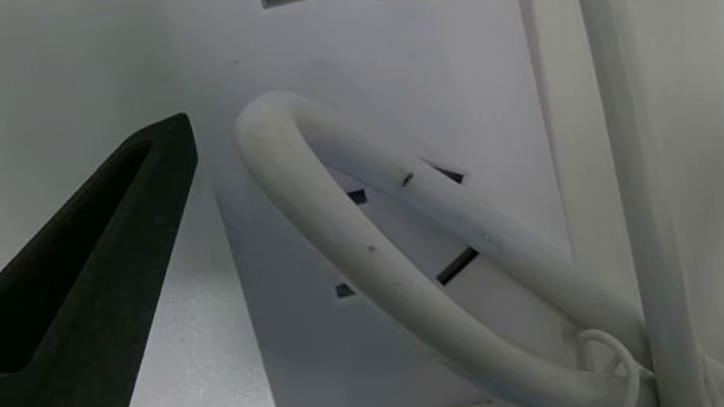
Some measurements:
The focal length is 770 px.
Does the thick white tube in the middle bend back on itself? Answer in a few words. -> Yes, it makes a U-shaped bend.
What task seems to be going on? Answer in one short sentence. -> The camera is close to a bent white tube, but the exact task isn't clear.
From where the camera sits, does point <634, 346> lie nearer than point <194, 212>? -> Yes.
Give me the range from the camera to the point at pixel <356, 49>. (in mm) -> 112 mm.
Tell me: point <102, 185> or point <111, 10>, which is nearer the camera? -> Point <102, 185>.
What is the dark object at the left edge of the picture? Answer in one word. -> Gripper
